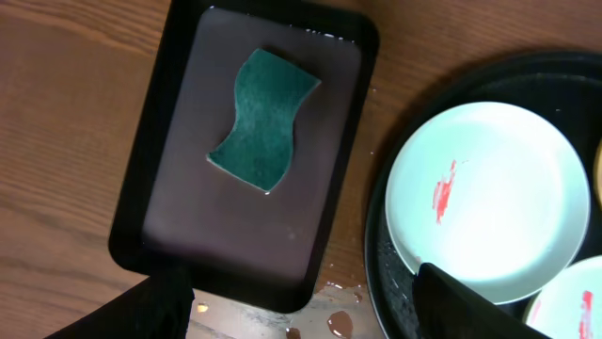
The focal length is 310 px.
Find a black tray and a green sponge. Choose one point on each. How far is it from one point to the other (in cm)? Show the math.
Black tray: pixel (548, 83), depth ≈ 29.4 cm
Green sponge: pixel (275, 85), depth ≈ 27.3 cm
Gap across the image ≈ 26.4 cm
Depth gap = 29.4 − 27.3 = 2.1 cm
Straight-line distance = √(gap across the image² + depth gap²) = √(26.4² + 2.1²) = 26.5 cm
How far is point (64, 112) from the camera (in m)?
0.312
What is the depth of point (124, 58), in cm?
31.0
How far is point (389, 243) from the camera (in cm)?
29.8
